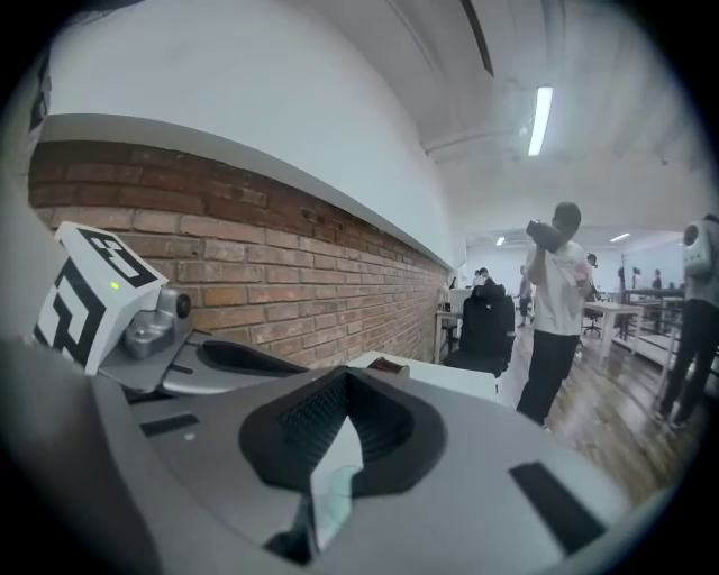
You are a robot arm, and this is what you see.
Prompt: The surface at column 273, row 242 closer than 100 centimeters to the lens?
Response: Yes.

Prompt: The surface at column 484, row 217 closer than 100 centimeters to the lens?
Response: No.

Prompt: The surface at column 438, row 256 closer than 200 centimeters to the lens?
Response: Yes.

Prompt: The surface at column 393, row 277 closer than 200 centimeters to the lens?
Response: Yes.

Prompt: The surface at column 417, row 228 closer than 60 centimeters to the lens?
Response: No.

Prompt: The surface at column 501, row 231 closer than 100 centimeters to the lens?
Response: No.

